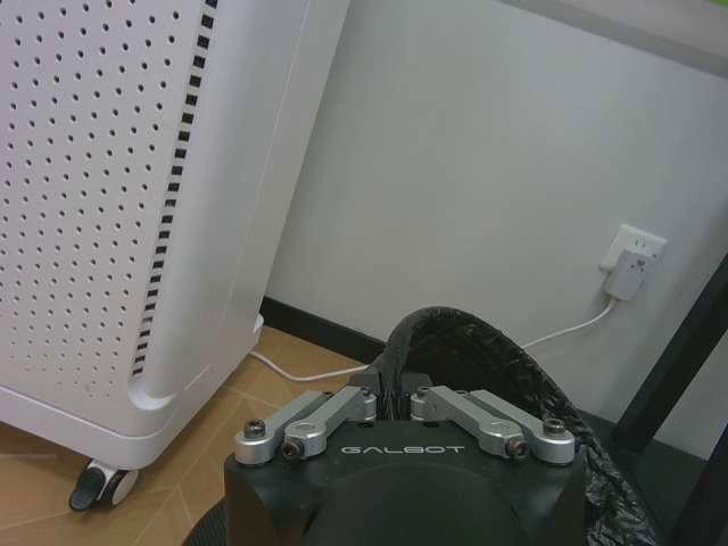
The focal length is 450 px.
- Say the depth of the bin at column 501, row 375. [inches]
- ~13.1 inches.
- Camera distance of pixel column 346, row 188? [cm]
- ~82.9 centimeters.
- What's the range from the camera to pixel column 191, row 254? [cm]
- ~39.1 centimeters.
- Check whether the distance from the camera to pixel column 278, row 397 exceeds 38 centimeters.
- Yes.
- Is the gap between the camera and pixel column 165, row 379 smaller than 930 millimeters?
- Yes.
